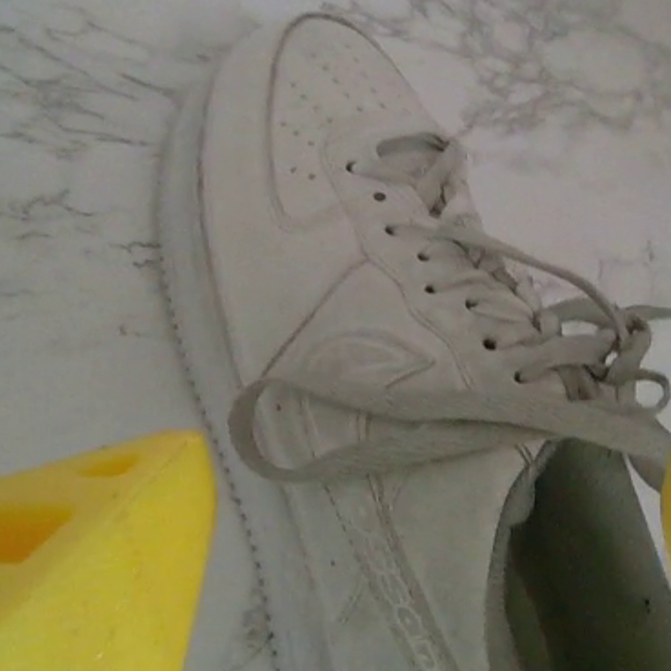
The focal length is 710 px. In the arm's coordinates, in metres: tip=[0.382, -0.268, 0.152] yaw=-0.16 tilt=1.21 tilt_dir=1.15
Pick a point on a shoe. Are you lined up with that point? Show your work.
Shoe: at (390, 382)
Where the gripper would land if it went straight down: (148, 606)
Offset right in the picture ≈ 0.029 m
Offset up in the picture ≈ 0.046 m
Picture right, in the arm's axes = (cos(yaw), sin(yaw)) = (cos(-0.16), sin(-0.16)) = (0.987, -0.159)
Picture up, in the arm's axes = (-sin(yaw), cos(yaw)) = (0.159, 0.987)
Move = offset right * picture right + offset up * picture up = 0.029 * (0.987, -0.159) + 0.046 * (0.159, 0.987) = (0.036, 0.041) m
Target = tip + move = (0.382, -0.268) + (0.036, 0.041) = (0.418, -0.227) m
Distance to move = sqrt(0.036^2 + 0.041^2) = 0.055 m
Lined up (within 0.02 m)? 0.055 >= 0.02, so no
